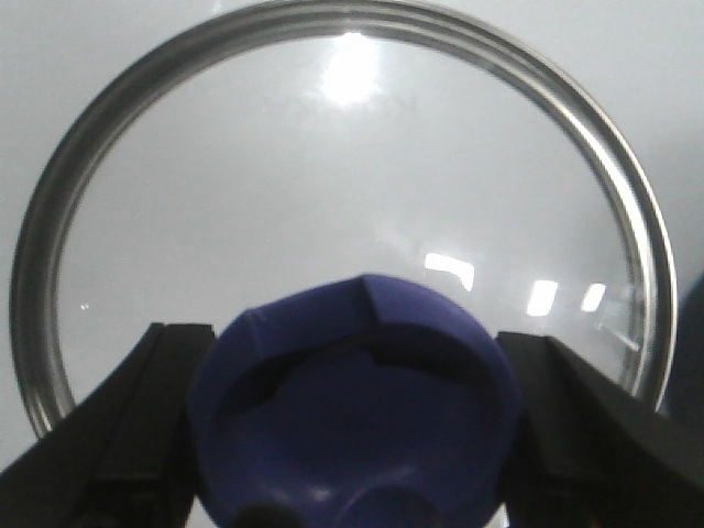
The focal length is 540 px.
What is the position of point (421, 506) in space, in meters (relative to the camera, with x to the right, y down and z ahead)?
(0.010, 0.039, 0.079)

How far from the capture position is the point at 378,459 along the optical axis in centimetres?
8.5

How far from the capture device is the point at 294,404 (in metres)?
0.08

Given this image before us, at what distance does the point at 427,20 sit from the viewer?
15.9cm

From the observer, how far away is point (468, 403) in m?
0.09

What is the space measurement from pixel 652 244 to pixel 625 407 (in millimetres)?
94

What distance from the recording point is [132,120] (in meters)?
0.15

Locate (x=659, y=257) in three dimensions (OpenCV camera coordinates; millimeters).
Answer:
(89, 5, 158)

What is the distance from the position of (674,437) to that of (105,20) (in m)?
0.30

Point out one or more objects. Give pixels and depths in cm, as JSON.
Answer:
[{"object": "lid", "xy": [331, 220], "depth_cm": 26.5}]

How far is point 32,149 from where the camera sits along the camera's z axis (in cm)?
27.6

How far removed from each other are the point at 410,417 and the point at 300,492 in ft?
0.07

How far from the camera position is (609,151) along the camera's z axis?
15.7 cm

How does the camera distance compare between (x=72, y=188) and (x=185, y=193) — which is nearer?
(x=72, y=188)

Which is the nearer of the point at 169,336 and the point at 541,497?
the point at 541,497

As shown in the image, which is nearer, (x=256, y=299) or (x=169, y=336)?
(x=169, y=336)

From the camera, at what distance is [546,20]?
11.29 inches

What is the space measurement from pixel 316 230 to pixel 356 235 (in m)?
0.02
